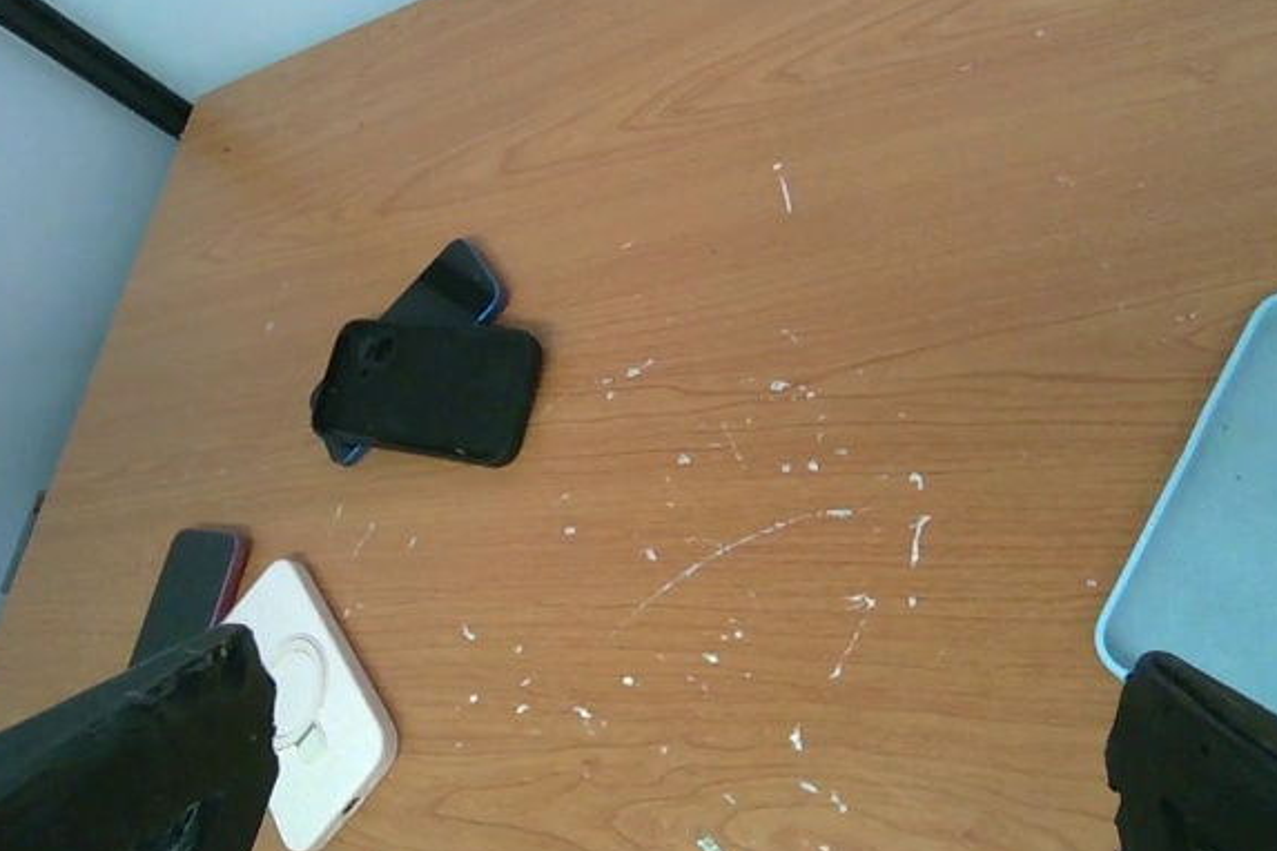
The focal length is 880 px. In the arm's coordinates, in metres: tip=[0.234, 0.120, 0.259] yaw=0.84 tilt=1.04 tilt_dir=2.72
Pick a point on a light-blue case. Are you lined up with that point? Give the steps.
Light-blue case: pixel (1260, 571)
Spot straight below the gripper: (1041, 777)
Offset right in the picture ~ 0.080 m
Offset up in the picture ~ 0.059 m
Picture right, in the arm's axes = (cos(yaw), sin(yaw)) = (cos(0.84), sin(0.84)) = (0.667, 0.745)
Picture up, in the arm's axes = (-sin(yaw), cos(yaw)) = (-0.745, 0.667)
Move = offset right * picture right + offset up * picture up = 0.080 * (0.667, 0.745) + 0.059 * (-0.745, 0.667) = (0.009, 0.099) m
New position = tip + move = (0.234, 0.120) + (0.009, 0.099) = (0.243, 0.219) m
Distance to move = sqrt(0.009**2 + 0.099**2) = 0.099 m
Lined up (within 0.02 m)? 0.099 >= 0.02, so no
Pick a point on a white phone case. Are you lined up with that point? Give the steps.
White phone case: pixel (335, 738)
Spot straight below the gripper: (1041, 777)
Offset right in the picture ~ -0.324 m
Offset up in the picture ~ 0.023 m
Picture right, in the arm's axes = (cos(yaw), sin(yaw)) = (cos(0.84), sin(0.84)) = (0.667, 0.745)
Picture up, in the arm's axes = (-sin(yaw), cos(yaw)) = (-0.745, 0.667)
Move = offset right * picture right + offset up * picture up = -0.324 * (0.667, 0.745) + 0.023 * (-0.745, 0.667) = (-0.233, -0.226) m
New position = tip + move = (0.234, 0.120) + (-0.233, -0.226) = (0.001, -0.106) m
Distance to move = sqrt((-0.233)**2 + (-0.226)**2) = 0.325 m
Lined up (within 0.02 m)? 0.325 >= 0.02, so no
